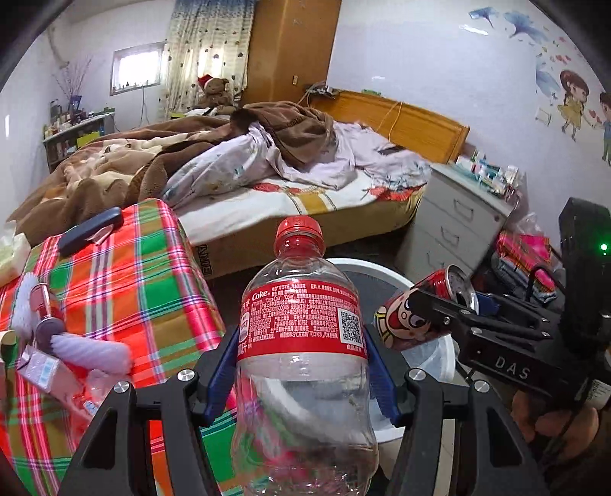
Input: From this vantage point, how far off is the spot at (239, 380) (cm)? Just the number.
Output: 9.0
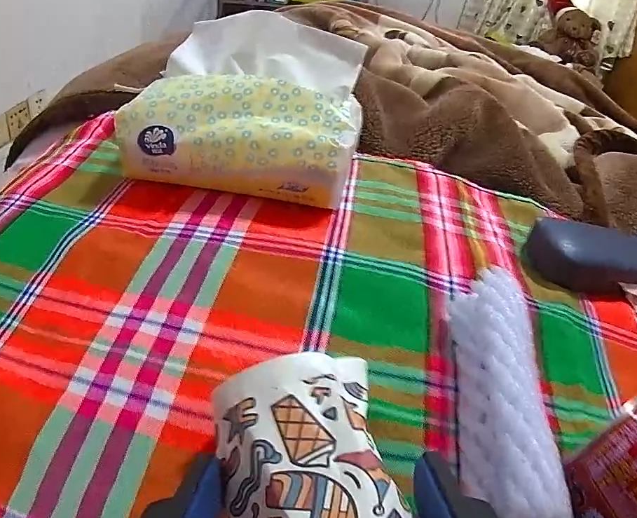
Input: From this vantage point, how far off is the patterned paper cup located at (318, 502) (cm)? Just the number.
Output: 8.9
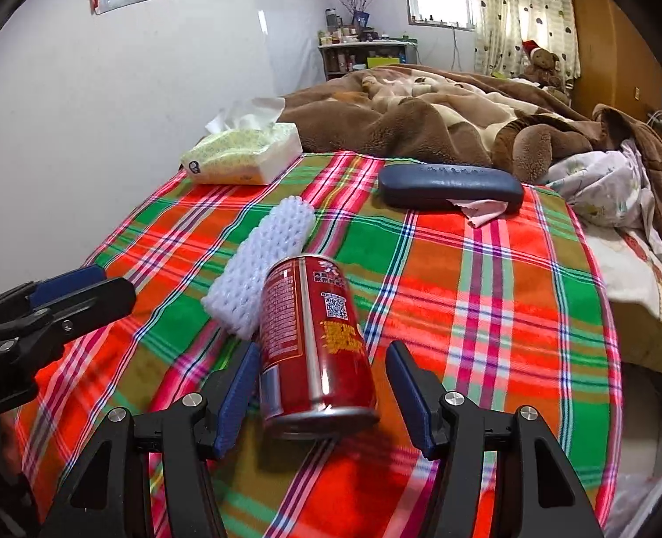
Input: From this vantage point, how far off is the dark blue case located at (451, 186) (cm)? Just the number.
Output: 21.5
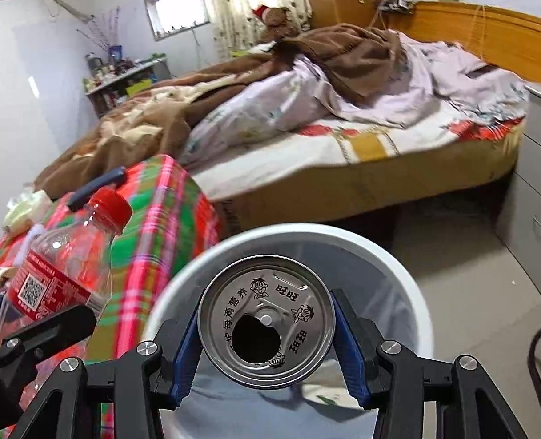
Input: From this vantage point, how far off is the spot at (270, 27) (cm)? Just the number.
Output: 209.0
